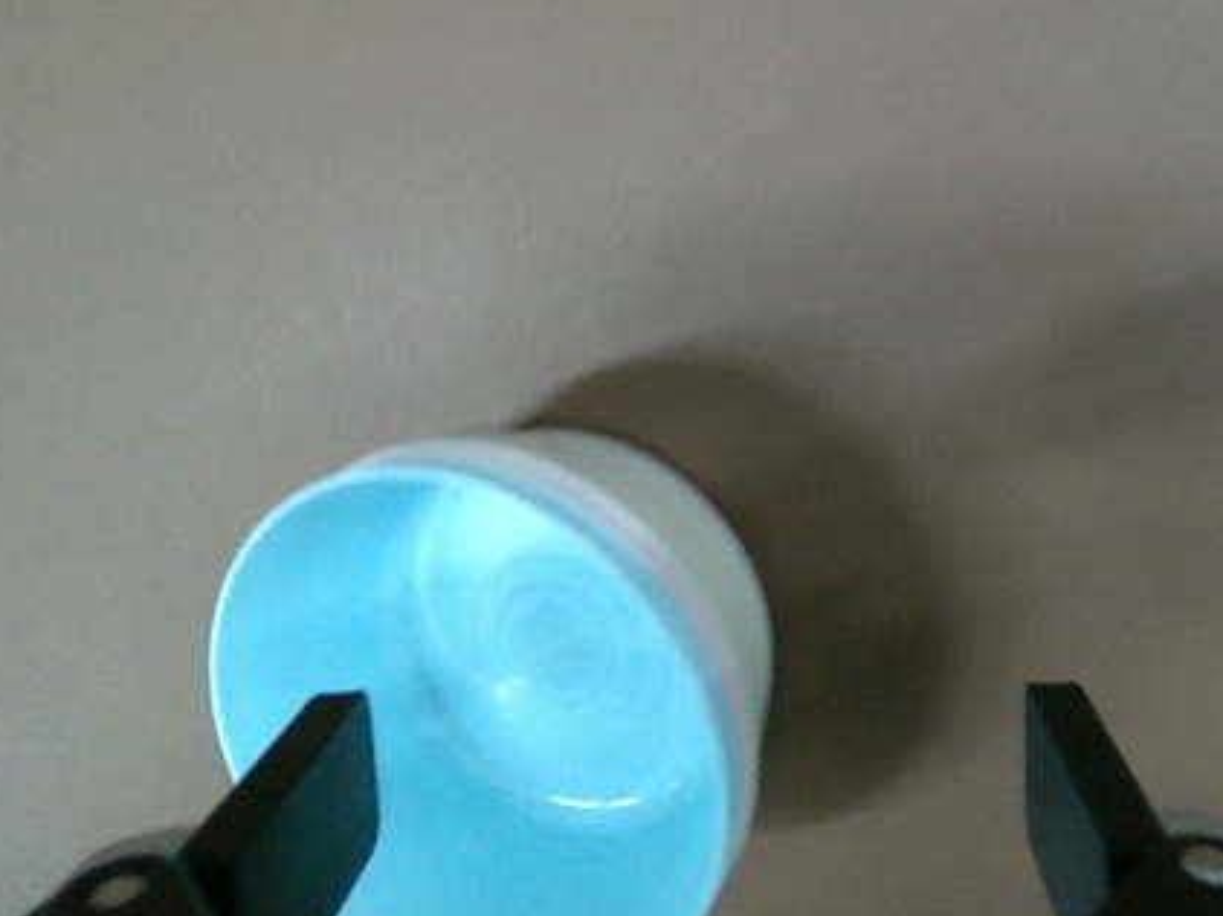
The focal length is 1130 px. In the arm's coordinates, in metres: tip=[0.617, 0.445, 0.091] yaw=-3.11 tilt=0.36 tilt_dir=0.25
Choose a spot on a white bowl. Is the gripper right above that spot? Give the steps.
White bowl: pixel (717, 584)
Spot straight below the gripper: (865, 496)
Offset right in the image ≈ -0.023 m
Offset up in the image ≈ -0.010 m
Image right, in the arm's axes = (cos(yaw), sin(yaw)) = (cos(-3.11), sin(-3.11)) = (-1.000, -0.032)
Image up, in the arm's axes = (-sin(yaw), cos(yaw)) = (0.032, -1.000)
Move = offset right × image right + offset up × image up = -0.023 × (-1.000, -0.032) + (-0.010) × (0.032, -1.000) = (0.023, 0.011) m
Goal = tip + move = (0.617, 0.445) + (0.023, 0.011) = (0.640, 0.456) m
Distance to move = √(0.023² + 0.011²) = 0.025 m
Lined up (within 0.02 m)? 0.025 ≥ 0.02, so no
